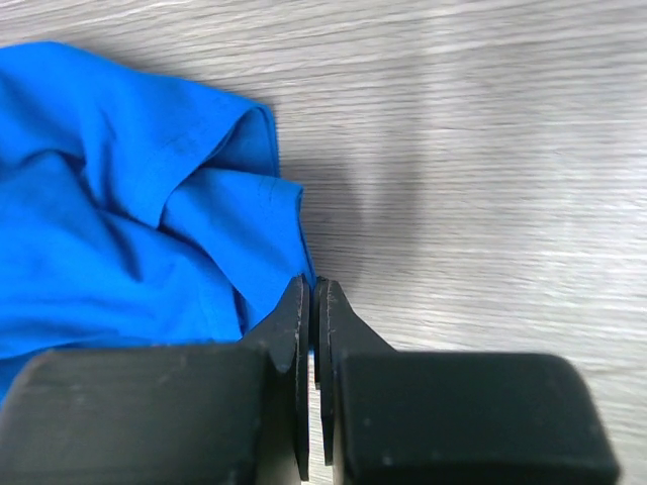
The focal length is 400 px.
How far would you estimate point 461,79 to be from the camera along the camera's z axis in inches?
6.29

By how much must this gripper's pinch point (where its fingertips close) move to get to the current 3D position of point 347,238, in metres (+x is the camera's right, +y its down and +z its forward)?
(0.014, -0.019, 0.043)

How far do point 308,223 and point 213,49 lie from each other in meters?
0.10

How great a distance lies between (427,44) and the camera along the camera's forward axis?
0.527 ft

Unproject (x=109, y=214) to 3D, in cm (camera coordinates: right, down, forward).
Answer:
(-10.4, -1.3, 18.9)

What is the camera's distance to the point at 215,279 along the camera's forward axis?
0.595ft

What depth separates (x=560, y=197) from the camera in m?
0.16

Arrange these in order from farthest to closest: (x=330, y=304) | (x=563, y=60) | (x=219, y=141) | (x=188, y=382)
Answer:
(x=219, y=141) → (x=563, y=60) → (x=330, y=304) → (x=188, y=382)

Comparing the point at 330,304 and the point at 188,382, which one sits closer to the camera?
the point at 188,382

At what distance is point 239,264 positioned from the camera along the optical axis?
16.2cm

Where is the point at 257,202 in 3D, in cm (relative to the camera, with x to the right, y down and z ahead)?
(-2.7, -1.6, 16.1)

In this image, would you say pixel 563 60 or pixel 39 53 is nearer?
pixel 563 60

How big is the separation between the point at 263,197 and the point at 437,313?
9.8 centimetres

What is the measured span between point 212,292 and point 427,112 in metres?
0.12

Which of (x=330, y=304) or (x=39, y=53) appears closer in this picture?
(x=330, y=304)

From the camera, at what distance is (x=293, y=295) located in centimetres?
12.1

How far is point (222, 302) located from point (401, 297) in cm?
8.4

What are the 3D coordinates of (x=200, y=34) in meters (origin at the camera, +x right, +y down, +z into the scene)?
(-0.061, -0.101, 0.192)

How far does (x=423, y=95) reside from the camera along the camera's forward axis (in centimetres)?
16.6

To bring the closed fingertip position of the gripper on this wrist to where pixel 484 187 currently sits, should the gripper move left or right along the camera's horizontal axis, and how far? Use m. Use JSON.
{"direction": "right", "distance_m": 0.070}

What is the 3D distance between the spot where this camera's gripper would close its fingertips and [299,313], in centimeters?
4.6

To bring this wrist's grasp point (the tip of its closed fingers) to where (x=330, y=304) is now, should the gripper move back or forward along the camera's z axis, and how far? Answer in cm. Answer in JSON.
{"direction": "back", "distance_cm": 3.8}

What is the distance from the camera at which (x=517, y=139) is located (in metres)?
0.16

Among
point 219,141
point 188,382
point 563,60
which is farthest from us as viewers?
point 219,141

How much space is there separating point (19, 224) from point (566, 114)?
0.787 feet

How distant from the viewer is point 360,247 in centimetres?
19.1

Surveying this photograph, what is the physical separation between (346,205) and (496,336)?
92mm
